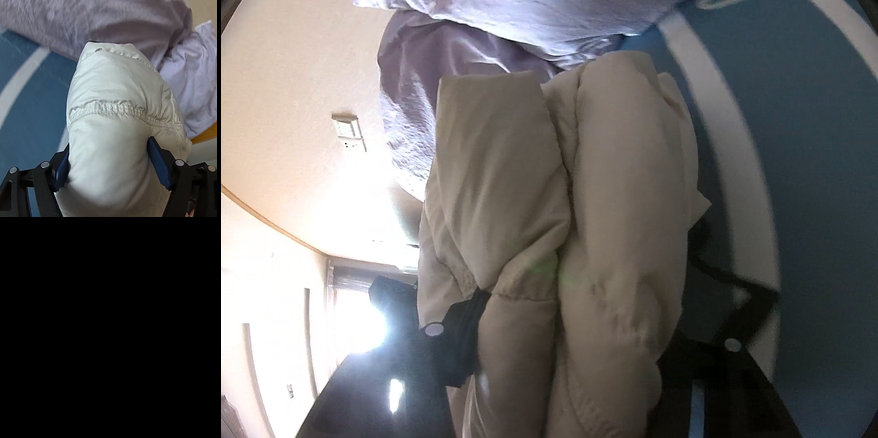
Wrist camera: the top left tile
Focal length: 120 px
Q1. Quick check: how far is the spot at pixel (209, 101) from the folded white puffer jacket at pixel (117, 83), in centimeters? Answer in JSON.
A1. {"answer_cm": 47.5}

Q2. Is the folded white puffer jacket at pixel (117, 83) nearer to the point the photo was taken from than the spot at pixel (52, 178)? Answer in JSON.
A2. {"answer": false}

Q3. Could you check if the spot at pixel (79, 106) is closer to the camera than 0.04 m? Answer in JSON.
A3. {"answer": false}

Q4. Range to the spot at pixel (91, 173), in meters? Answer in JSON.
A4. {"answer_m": 0.072}

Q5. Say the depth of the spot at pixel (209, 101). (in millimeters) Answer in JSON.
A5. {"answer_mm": 357}

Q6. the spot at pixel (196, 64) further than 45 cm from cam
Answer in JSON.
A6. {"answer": false}

